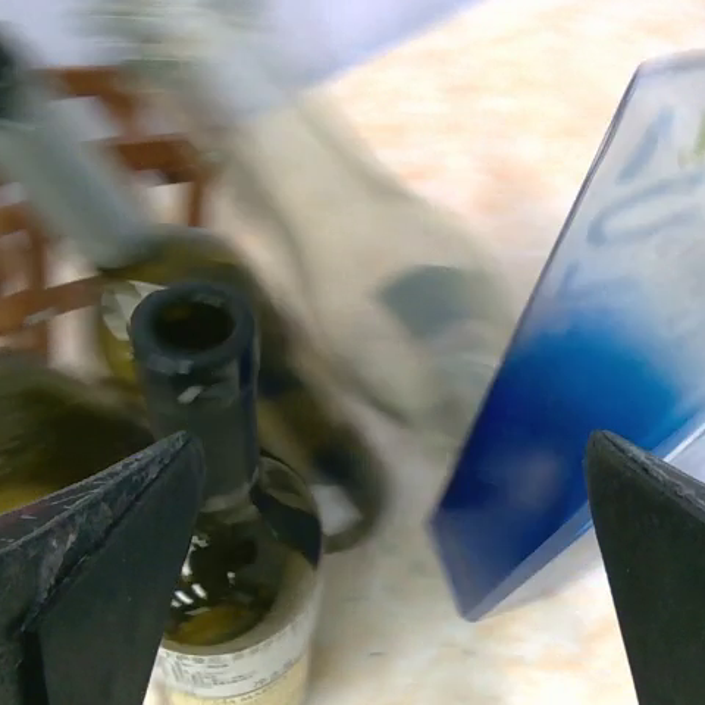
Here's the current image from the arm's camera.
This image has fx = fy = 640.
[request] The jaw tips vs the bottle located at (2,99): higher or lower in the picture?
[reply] lower
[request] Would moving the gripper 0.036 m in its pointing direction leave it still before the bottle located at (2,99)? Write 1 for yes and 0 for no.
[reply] 1
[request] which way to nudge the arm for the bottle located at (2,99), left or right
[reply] left
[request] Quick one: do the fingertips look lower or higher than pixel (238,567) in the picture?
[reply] higher
